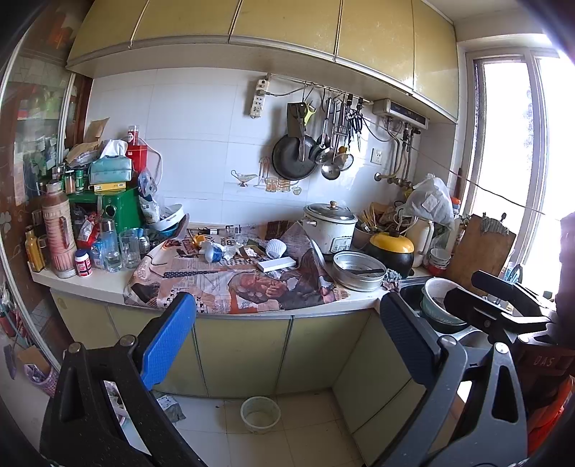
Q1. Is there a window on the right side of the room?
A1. Yes, there is a window on the right side of the room.

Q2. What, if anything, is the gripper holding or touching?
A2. The gripper is not holding or touching anything.

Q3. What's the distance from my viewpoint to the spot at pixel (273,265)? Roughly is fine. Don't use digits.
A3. eight hundred thirty-four millimetres

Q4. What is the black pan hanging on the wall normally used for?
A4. Frying or cooking food.

